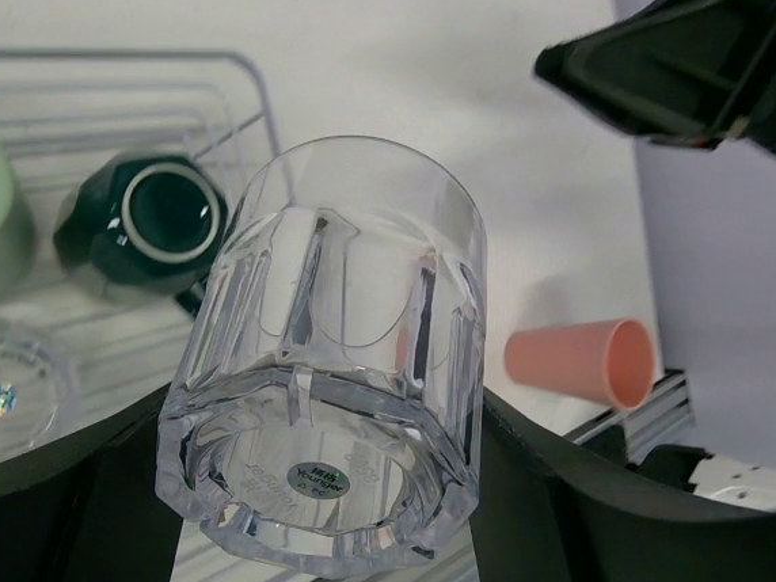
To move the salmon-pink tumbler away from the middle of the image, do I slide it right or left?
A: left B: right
B
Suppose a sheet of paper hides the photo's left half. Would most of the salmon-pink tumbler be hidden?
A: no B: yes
A
